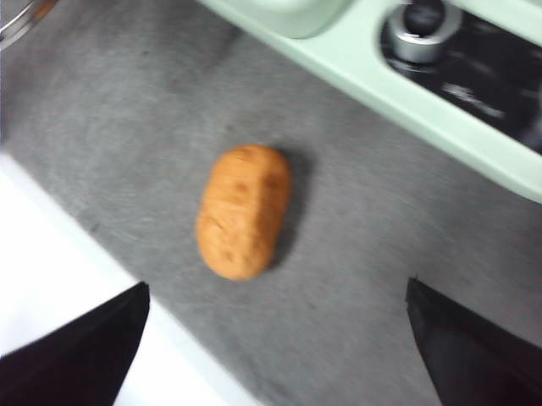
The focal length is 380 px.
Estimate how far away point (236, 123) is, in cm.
30.4
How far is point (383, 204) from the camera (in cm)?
26.4
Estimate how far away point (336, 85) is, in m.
0.253
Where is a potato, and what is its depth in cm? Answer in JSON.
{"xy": [246, 199], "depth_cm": 23.9}
